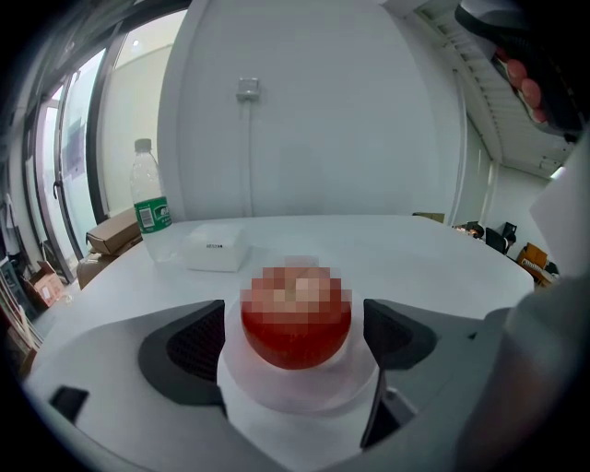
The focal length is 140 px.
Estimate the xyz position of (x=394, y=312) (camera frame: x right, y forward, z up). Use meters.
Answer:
(0.062, 0.072, -0.050)

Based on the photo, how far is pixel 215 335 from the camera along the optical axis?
7.8cm

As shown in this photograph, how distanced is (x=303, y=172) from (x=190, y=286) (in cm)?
54.5

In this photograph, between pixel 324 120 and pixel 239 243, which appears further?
pixel 324 120

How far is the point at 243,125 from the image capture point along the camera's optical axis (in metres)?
0.431

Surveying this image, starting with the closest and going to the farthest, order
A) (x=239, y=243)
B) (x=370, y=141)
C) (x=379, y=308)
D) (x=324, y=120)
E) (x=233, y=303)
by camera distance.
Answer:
1. (x=379, y=308)
2. (x=233, y=303)
3. (x=239, y=243)
4. (x=324, y=120)
5. (x=370, y=141)

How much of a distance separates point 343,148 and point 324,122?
144 mm

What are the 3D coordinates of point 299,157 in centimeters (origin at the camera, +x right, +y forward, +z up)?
(0.9, 52.8, 31.8)

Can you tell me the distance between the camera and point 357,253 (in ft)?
0.896

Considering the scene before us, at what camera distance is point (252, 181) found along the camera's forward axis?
0.523 meters

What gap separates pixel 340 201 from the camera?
2.100 ft

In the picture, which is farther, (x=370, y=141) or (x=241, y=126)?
(x=370, y=141)

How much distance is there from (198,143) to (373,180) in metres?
0.808

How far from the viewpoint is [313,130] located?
0.495m

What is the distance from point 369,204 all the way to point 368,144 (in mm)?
305

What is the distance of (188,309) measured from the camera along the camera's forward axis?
0.230ft

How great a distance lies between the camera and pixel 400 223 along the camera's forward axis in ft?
1.560

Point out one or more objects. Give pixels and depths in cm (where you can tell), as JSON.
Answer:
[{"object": "bottle", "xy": [150, 207]}, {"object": "box", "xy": [214, 249], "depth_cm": 18.8}, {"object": "apple", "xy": [295, 324], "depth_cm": 7.6}]
